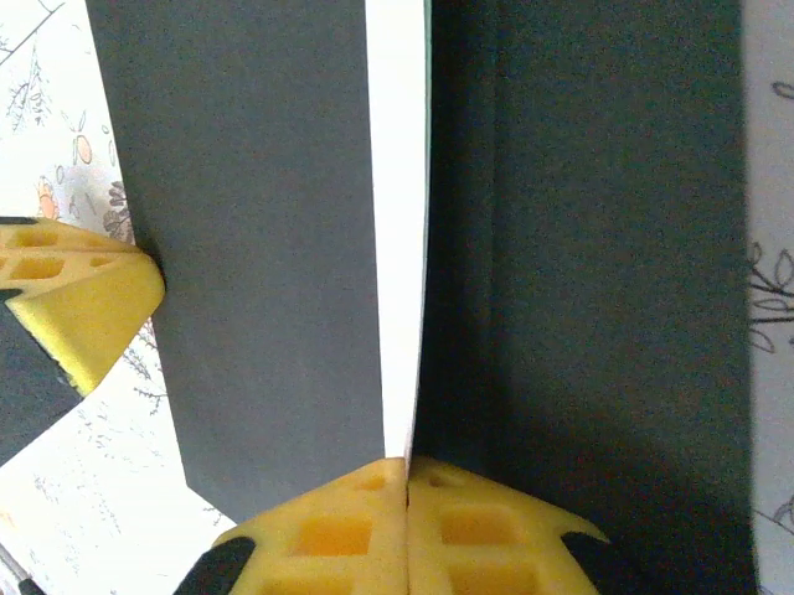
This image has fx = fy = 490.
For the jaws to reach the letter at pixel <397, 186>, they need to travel 0.002 m left, 0.054 m up and 0.014 m forward.
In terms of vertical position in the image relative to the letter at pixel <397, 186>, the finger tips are further down.
